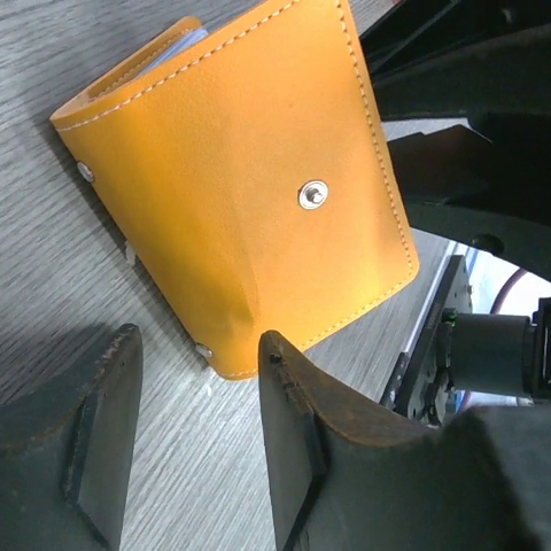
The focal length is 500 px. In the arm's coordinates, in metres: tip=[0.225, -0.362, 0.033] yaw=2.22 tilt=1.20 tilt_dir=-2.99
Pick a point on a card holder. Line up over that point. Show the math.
Card holder: at (225, 140)
Where the gripper would land: (154, 336)
Offset right in the picture ≈ -0.020 m (measured in the arm's xy plane; from this camera angle, the point appears right of the landing spot)
Offset up in the picture ≈ 0.049 m
Picture right, in the arm's axes = (cos(yaw), sin(yaw)) = (cos(2.22), sin(2.22)) = (-0.605, 0.797)
Picture up, in the arm's axes = (-sin(yaw), cos(yaw)) = (-0.797, -0.605)
Move = offset right * picture right + offset up * picture up = -0.020 * (-0.605, 0.797) + 0.049 * (-0.797, -0.605) = (-0.027, -0.046) m
New position = tip + move = (0.225, -0.362) + (-0.027, -0.046) = (0.198, -0.408) m
Length of the move = sqrt((-0.027)^2 + (-0.046)^2) = 0.053 m
Lined up before moving (within 0.02 m)? 0.053 >= 0.02, so no
